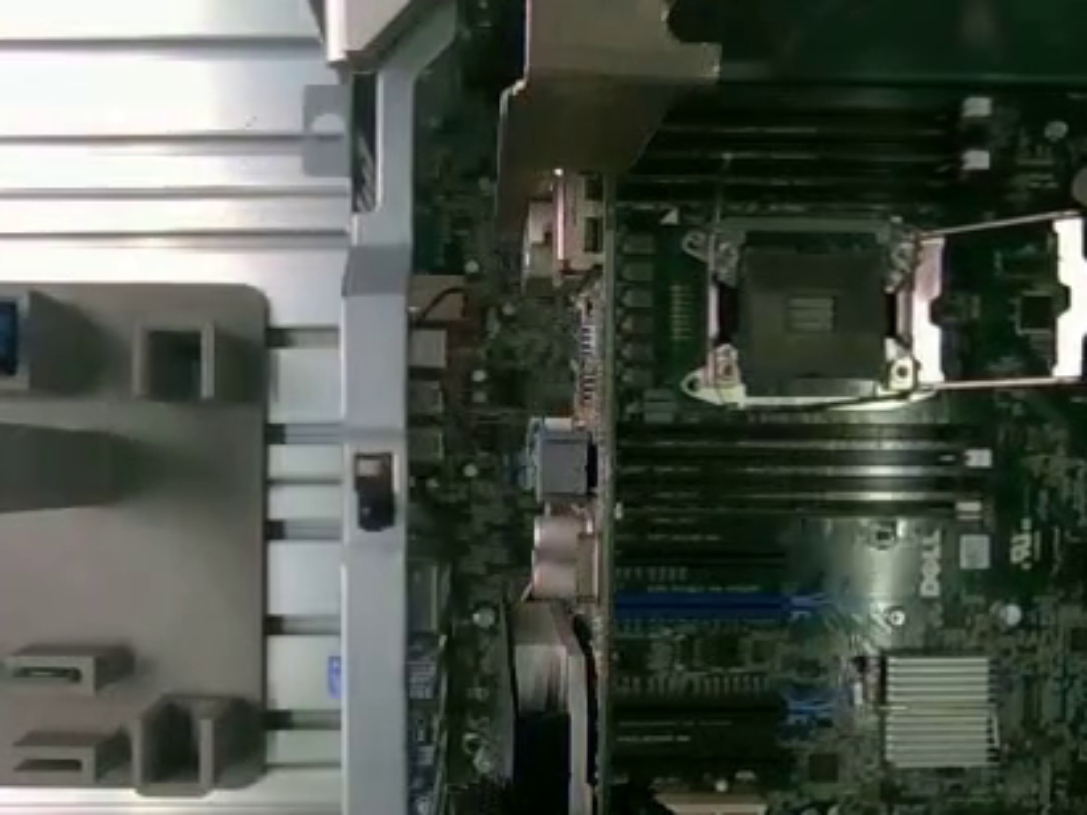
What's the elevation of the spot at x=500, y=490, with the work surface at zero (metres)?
0.017
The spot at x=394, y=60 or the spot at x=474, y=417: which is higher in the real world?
spot at x=394, y=60
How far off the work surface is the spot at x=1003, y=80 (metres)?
0.021
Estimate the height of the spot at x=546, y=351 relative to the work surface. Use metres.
0.017
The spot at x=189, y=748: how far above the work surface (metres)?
0.023
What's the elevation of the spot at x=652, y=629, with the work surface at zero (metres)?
0.016
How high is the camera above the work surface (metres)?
0.431
